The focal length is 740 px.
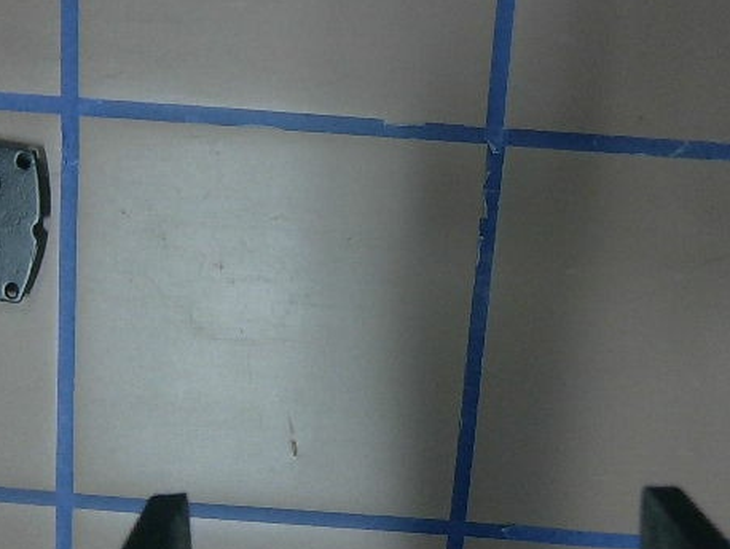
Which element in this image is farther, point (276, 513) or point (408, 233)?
point (276, 513)

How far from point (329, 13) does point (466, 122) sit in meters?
0.096

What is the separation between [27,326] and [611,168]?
349 millimetres

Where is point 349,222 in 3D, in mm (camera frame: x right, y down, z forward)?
(-9, -30, 422)

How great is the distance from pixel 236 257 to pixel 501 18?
199mm

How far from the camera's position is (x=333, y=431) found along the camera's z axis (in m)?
0.448

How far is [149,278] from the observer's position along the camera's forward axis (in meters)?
0.428

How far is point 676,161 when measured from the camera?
0.415m

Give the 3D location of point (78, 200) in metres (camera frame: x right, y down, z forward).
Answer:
(-0.163, -0.042, 0.418)

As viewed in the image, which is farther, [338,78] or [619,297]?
[619,297]

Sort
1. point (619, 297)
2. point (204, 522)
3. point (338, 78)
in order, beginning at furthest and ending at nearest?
point (204, 522) > point (619, 297) > point (338, 78)

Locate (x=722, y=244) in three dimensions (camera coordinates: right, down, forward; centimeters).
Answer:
(20.4, -1.7, 42.5)

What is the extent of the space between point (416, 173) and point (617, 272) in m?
0.129

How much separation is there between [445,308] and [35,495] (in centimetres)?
27.4

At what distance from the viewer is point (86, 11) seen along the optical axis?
1.303 feet

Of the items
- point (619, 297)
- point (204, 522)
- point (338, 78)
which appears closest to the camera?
point (338, 78)

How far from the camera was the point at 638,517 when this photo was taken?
0.471m

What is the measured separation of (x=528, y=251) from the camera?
42.5cm

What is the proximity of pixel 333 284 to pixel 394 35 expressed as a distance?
5.66 inches

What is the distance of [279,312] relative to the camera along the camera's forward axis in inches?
17.01

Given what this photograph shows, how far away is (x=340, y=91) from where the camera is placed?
0.407 meters

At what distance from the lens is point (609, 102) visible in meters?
0.408

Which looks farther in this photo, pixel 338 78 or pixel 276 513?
pixel 276 513
